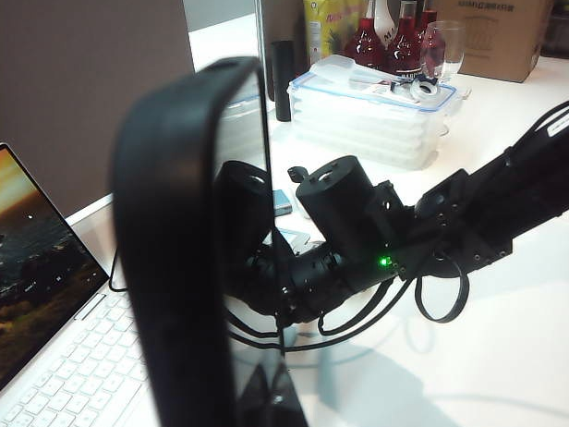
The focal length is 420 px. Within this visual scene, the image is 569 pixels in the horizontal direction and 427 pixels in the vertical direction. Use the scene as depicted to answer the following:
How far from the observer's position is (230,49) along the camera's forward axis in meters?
1.420

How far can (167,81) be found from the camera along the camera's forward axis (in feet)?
2.297

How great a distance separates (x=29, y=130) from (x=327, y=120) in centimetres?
47.3

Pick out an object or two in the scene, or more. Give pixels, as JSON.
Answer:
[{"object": "phone", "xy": [176, 268]}]

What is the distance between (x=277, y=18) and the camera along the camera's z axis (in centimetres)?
87.4

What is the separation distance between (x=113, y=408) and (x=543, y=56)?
1376 mm

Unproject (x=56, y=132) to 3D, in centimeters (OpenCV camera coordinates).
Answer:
(-30.7, -10.9, 57.7)

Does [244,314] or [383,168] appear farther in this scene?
[383,168]

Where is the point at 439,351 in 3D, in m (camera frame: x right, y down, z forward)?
(0.163, 0.146, 0.440)

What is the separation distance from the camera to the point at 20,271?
454mm

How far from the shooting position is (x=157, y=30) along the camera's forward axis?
65.4 cm

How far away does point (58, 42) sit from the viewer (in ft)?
1.773

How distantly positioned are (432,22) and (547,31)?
20.56 inches

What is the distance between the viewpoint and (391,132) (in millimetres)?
715

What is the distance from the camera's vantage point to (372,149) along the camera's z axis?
756 millimetres

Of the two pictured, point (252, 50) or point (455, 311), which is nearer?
point (455, 311)

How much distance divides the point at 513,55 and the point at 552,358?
0.855 m

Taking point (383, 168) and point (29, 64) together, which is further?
point (383, 168)
